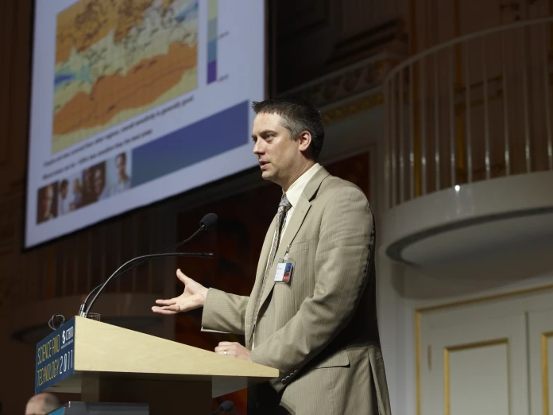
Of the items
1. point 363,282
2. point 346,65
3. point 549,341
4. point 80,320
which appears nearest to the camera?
point 80,320

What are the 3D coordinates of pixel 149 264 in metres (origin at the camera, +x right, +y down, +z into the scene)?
(-1.00, 0.45, 14.60)

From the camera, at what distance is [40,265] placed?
51.9ft

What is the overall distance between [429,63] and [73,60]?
2606 millimetres

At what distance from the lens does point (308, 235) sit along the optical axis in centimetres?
482

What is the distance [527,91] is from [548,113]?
3.20 ft

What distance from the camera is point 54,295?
15460mm

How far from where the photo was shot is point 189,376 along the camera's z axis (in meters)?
3.97

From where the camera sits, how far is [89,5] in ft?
41.9

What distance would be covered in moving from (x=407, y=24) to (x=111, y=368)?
8768mm

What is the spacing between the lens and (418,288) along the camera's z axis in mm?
11575

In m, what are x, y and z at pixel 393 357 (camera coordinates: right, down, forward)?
(0.73, 0.94, 11.64)

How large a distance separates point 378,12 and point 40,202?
106 inches

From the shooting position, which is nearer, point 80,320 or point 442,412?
point 80,320

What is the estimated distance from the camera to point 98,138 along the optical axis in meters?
12.1

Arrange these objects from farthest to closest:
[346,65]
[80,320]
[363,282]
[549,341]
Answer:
[346,65]
[549,341]
[363,282]
[80,320]

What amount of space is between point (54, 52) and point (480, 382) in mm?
4345

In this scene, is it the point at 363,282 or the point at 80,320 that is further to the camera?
the point at 363,282

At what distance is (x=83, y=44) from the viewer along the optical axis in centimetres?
1276

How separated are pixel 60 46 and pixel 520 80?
12.6ft

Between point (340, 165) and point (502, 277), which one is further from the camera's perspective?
point (340, 165)

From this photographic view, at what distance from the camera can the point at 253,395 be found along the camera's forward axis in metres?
4.64

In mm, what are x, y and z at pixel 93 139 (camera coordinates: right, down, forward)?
(-1198, -444, 12145)
